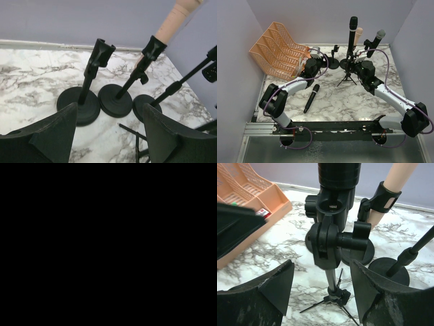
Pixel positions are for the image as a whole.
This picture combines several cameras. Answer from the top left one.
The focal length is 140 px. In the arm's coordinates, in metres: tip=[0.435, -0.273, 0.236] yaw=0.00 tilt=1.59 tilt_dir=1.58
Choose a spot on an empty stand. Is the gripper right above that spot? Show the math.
Empty stand: at (88, 79)
Spot straight below the gripper: (70, 158)
Error right in the image ≈ -0.013 m, after correcting for the viewing angle (in raw pixels, the point is right of the landing spot)
Error up in the image ≈ 0.112 m
Image right, in the arm's axes = (cos(yaw), sin(yaw)) = (cos(0.00), sin(0.00)) = (1.000, 0.000)
Image up, in the arm's axes = (-sin(yaw), cos(yaw)) = (0.000, 1.000)
Move = error right * image right + error up * image up = -0.013 * (1.000, 0.000) + 0.112 * (0.000, 1.000) = (-0.013, 0.112) m
Goal = tip + move = (0.435, -0.273) + (-0.013, 0.112) = (0.422, -0.161) m
Distance to move = sqrt((-0.013)^2 + 0.112^2) = 0.113 m
Lined up (within 0.02 m)? 0.113 >= 0.02, so no
